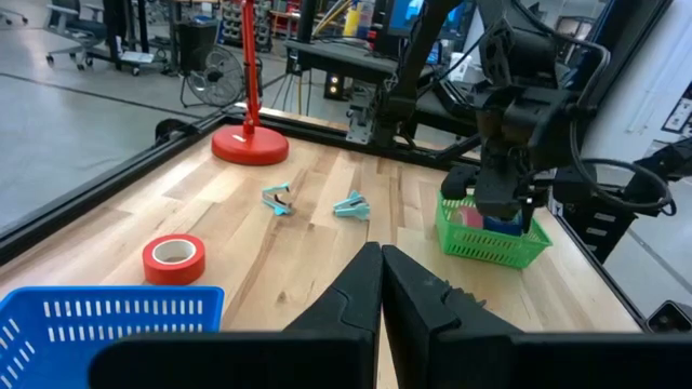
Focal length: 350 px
<question>Which way, and how far, should the hand shift sideways to be centered on the roll seen at (174,253)? No need to be exact.</question>
<answer>left 212 mm</answer>
<question>How far is the roll seen at (174,253) from me, looking through this camera? No need to be exact.</question>
<answer>402 mm</answer>
